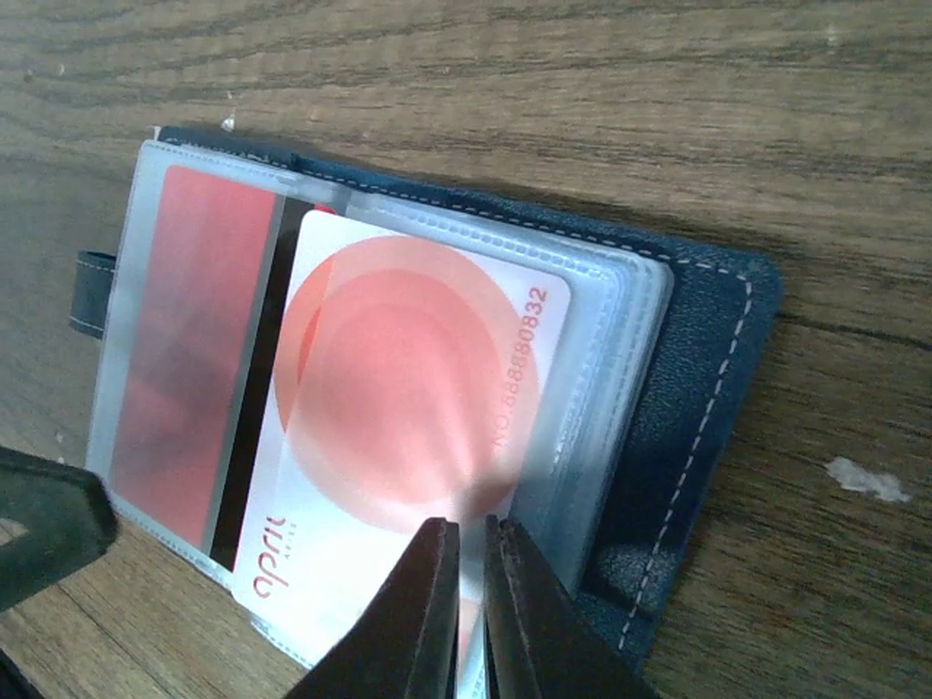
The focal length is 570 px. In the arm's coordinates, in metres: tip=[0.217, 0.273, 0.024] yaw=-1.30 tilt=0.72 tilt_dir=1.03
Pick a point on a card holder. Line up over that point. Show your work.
Card holder: pixel (725, 290)
Going straight down, the gripper lands at: (474, 553)
Gap right in the image ≈ 0.040 m
Gap up in the image ≈ 0.042 m
Image right, in the arm's axes = (cos(yaw), sin(yaw)) = (cos(-1.30), sin(-1.30)) = (0.267, -0.964)
Image up, in the arm's axes = (-sin(yaw), cos(yaw)) = (0.964, 0.267)
Move = gap right * image right + gap up * image up = 0.040 * (0.267, -0.964) + 0.042 * (0.964, 0.267) = (0.051, -0.027) m
Goal = tip + move = (0.217, 0.273) + (0.051, -0.027) = (0.268, 0.246) m
Distance to move = sqrt(0.051^2 + (-0.027)^2) = 0.058 m
Lined up before moving (within 0.02 m)? 0.058 >= 0.02, so no
